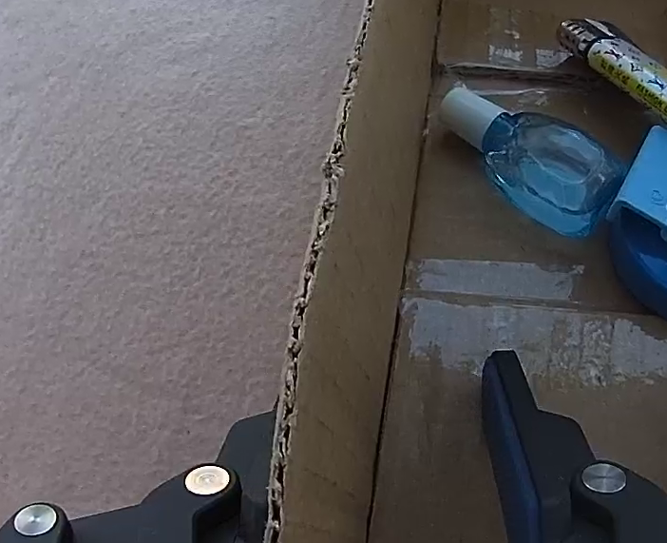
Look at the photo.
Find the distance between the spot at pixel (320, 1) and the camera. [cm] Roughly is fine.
22 cm

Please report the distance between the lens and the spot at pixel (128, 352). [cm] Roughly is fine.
15 cm

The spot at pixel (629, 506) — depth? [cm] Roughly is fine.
7 cm

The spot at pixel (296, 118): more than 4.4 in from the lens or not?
yes

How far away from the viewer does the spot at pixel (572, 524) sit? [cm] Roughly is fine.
7 cm

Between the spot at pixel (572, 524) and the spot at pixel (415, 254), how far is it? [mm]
90 mm

